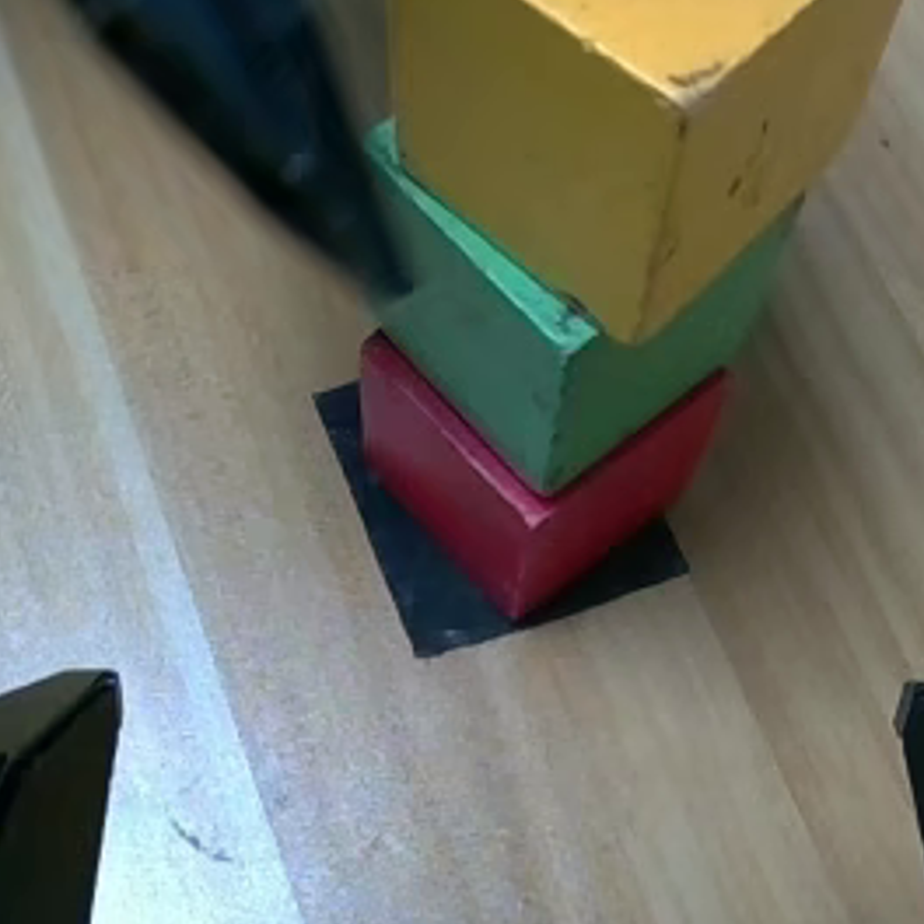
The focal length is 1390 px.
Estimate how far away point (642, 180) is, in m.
0.132
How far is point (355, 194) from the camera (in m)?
0.147
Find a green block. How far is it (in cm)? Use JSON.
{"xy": [526, 362], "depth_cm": 16.4}
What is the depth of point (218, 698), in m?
0.223
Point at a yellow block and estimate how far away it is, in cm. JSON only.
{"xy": [642, 8], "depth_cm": 12.6}
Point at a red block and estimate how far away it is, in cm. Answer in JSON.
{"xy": [526, 544], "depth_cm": 19.6}
